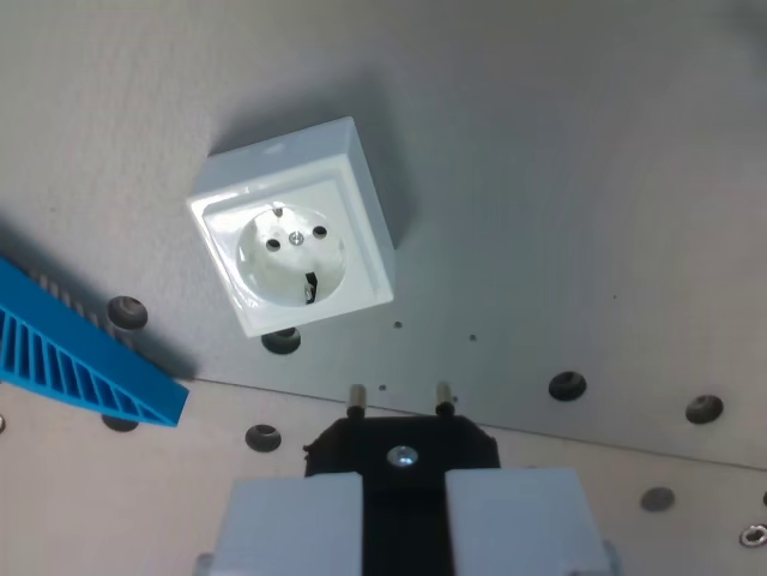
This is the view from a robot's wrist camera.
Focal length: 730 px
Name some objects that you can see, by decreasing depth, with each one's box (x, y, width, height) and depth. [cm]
- blue plastic part: [0, 258, 188, 168]; 30.8 cm
- white power socket: [188, 118, 206, 219]; 27.8 cm

